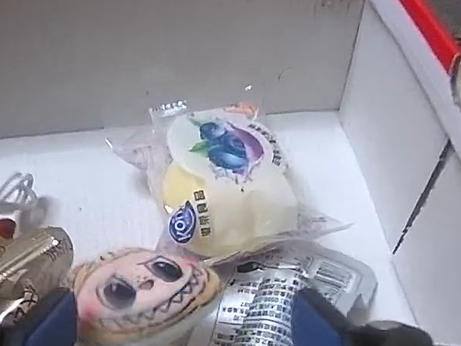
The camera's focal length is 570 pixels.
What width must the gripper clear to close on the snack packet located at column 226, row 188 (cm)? The snack packet located at column 226, row 188: about 6 centimeters.
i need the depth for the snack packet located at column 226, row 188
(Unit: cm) Somewhere near 22 centimeters.
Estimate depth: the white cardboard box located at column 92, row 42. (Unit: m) It's 0.27 meters away.
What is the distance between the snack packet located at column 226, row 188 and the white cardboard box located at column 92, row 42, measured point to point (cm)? About 10 centimeters apart.
